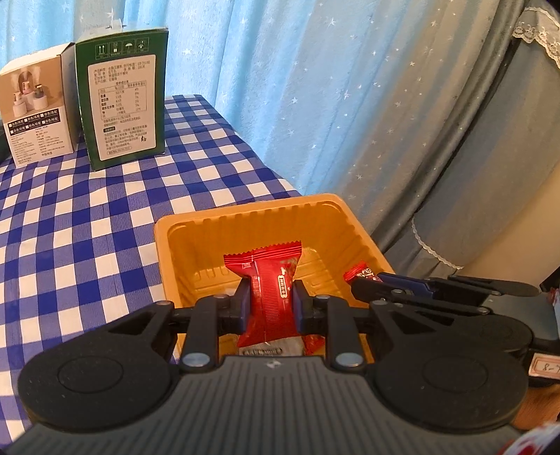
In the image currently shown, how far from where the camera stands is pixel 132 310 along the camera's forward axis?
0.731ft

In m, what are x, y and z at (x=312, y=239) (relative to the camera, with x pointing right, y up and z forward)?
(0.050, -0.023, 0.322)

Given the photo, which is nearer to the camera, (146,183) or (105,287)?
(105,287)

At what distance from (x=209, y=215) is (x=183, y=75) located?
493 millimetres

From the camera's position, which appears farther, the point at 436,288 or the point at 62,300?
the point at 62,300

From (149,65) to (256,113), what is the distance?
47.9 cm

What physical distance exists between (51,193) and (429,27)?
1.117m

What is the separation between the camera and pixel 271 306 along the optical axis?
0.452ft

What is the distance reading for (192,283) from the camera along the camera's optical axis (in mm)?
254

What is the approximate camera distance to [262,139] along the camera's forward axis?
80.7 centimetres

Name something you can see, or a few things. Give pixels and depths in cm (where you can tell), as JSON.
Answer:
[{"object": "green box", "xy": [123, 98], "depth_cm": 28.4}, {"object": "blue-and-white checked cloth", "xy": [88, 224], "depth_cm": 26.9}, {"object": "white box", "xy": [35, 112]}]

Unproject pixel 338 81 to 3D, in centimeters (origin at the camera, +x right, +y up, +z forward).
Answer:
(19.4, 40.5, 66.5)

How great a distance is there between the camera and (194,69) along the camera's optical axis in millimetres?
549

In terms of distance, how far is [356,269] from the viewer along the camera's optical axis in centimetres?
20.6

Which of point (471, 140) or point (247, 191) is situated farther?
point (471, 140)

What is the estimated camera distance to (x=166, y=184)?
34.3 cm

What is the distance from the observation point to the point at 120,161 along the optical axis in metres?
0.349

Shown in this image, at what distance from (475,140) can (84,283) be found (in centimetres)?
117.5
